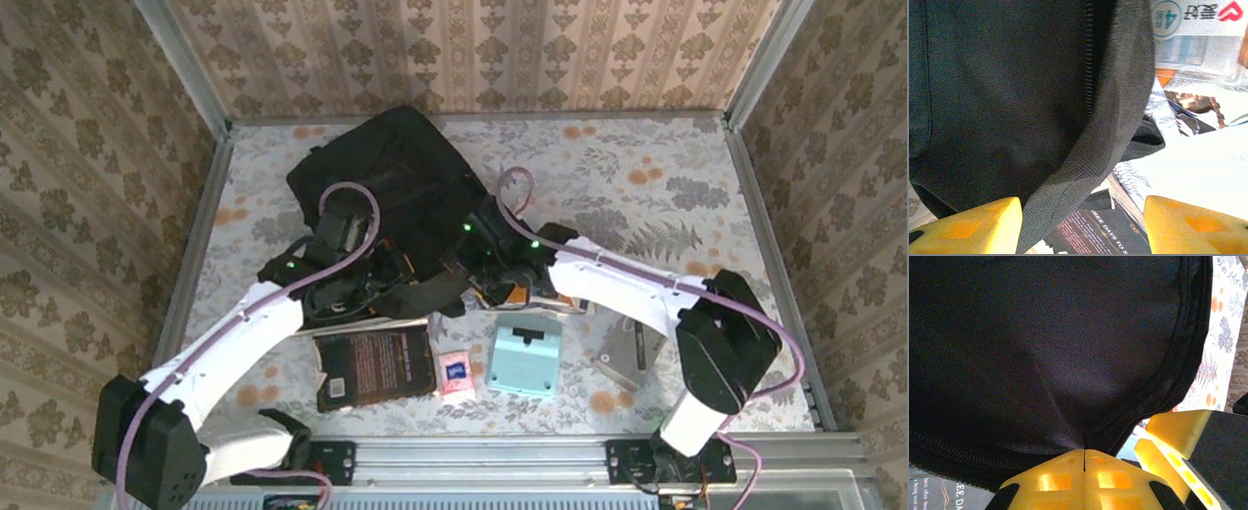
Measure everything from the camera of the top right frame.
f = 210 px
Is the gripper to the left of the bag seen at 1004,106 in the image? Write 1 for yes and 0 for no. 0
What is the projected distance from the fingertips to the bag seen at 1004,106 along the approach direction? Close to 93 mm.
